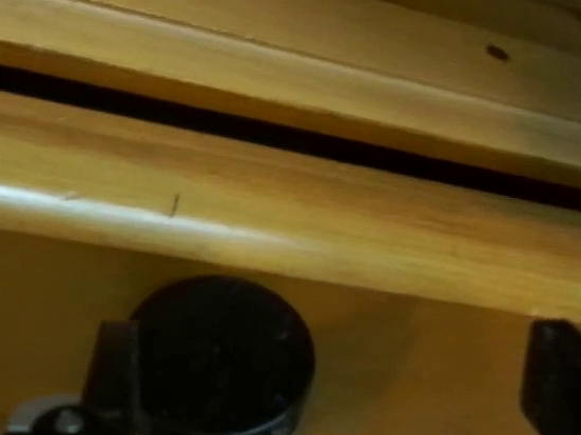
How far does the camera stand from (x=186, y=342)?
174 millimetres

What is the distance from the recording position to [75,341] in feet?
0.666

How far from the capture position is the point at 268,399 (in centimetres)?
16.6

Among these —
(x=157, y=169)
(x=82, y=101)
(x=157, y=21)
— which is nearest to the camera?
(x=157, y=169)

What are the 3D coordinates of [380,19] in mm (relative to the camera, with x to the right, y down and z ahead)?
(41, -93, 377)

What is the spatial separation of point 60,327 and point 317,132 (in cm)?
15.0

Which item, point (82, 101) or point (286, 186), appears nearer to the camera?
point (286, 186)

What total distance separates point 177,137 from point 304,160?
1.70 inches

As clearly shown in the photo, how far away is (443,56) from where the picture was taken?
375 mm

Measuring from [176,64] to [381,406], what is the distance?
0.144m

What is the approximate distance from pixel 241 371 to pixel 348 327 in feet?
0.174

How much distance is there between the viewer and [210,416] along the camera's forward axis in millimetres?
160

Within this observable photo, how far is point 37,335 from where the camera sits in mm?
198

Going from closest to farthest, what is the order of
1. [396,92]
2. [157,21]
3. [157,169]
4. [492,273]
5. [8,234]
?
[8,234], [157,169], [492,273], [157,21], [396,92]

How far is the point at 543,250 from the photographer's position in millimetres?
238

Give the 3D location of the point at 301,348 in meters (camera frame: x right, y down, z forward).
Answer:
(0.002, 0.030, 0.179)

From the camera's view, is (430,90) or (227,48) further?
(430,90)

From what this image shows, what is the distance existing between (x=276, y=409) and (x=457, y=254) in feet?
0.265

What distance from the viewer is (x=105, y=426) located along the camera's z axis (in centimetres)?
11.2

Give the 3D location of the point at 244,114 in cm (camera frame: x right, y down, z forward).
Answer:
(-1.8, -4.0, 30.0)

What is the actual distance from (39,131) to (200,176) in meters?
0.043

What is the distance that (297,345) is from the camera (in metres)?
0.180

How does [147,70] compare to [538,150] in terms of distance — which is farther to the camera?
[538,150]
